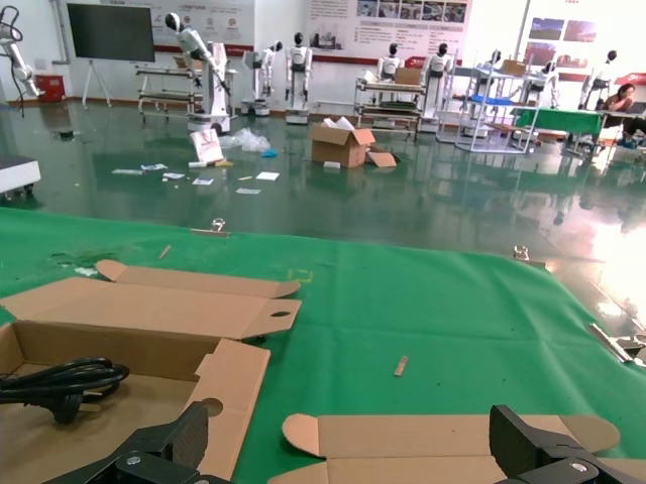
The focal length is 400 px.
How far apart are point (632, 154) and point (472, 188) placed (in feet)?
9.832

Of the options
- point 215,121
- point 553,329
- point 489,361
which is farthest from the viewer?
point 215,121

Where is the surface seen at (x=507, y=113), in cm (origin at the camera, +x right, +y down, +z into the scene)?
(235.4, -169.9, 507.8)

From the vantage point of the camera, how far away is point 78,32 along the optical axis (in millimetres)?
5304

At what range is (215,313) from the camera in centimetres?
47.5

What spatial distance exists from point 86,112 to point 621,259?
633.9 cm

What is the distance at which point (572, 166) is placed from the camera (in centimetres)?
467.3

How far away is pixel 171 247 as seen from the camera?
0.693 metres

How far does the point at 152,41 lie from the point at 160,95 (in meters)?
0.701

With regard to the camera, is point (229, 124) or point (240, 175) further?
point (229, 124)

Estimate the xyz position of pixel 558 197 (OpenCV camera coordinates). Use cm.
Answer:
(216.2, -44.1, 363.2)

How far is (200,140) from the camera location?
374.0 centimetres

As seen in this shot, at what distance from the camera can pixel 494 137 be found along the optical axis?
5328 millimetres

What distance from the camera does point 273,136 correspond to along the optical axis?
16.584 ft

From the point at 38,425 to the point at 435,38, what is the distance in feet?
19.846

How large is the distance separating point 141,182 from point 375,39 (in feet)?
12.635

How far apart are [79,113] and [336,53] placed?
365.2 centimetres

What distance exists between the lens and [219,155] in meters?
3.887

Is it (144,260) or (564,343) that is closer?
(564,343)

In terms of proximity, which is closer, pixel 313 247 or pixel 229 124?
pixel 313 247

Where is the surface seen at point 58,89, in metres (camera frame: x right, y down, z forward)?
(-3.804, -2.217, 5.567)

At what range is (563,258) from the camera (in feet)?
8.173

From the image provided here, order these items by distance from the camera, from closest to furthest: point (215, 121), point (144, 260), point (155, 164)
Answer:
point (144, 260), point (155, 164), point (215, 121)
